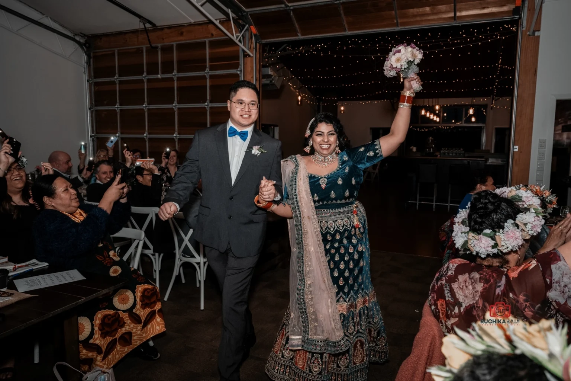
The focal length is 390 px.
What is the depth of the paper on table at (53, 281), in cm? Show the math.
Endpoints: (15, 286), (81, 274)
Actual span ≈ 32.2 cm
Span in pixels = √((81 − 15)² + (286 − 274)²) = 67 px
Distance from the camera = focal length × actual span / span in pixels = 390 × 32.2 / 67 = 187.4 cm
